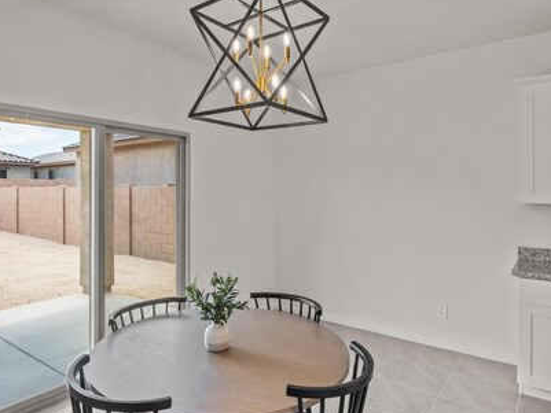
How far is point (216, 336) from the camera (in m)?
1.945
